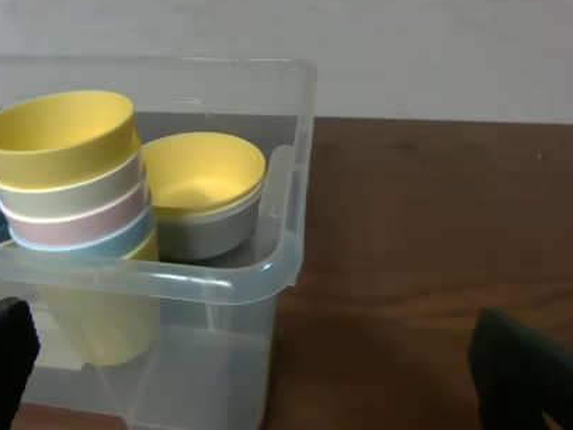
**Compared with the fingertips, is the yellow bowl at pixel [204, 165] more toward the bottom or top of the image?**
Top

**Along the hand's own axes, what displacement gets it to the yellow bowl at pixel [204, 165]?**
Left: 39 millimetres / down: 91 millimetres / forward: 304 millimetres

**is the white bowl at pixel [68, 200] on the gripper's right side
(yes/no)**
No

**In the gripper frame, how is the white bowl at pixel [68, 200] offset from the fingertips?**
Left: 79 millimetres / down: 23 millimetres / forward: 106 millimetres

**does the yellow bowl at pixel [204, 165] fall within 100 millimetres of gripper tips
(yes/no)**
No

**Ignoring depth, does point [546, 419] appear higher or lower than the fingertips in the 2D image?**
Lower

